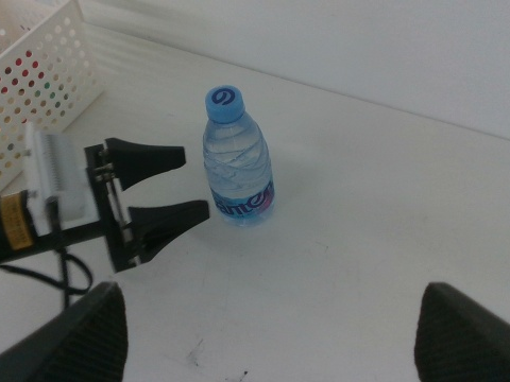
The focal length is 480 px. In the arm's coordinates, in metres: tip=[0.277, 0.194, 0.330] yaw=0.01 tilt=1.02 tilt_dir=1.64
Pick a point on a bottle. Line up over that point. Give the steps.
Bottle: at (237, 159)
Going straight down, the gripper lands: below the image
Error right in the image ≈ -0.037 m
Error up in the image ≈ 0.239 m
Image right, in the arm's axes = (cos(yaw), sin(yaw)) = (cos(0.01), sin(0.01)) = (1.000, 0.010)
Image up, in the arm's axes = (-sin(yaw), cos(yaw)) = (-0.010, 1.000)
Move = error right * image right + error up * image up = -0.037 * (1.000, 0.010) + 0.239 * (-0.010, 1.000) = (-0.039, 0.239) m
Target = tip + move = (0.277, 0.194) + (-0.039, 0.239) = (0.238, 0.433) m
Length of the move = sqrt((-0.039)^2 + 0.239^2) = 0.242 m
Already lined up (within 0.02 m)? 0.242 >= 0.02, so no
